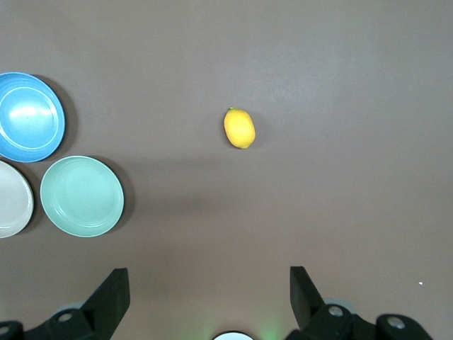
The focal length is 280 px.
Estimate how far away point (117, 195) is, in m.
0.645
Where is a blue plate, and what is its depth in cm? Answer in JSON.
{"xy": [32, 115], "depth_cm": 62.1}
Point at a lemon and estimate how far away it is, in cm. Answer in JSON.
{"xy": [239, 129], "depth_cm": 56.9}
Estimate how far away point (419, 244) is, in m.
0.658
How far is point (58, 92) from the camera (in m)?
0.617
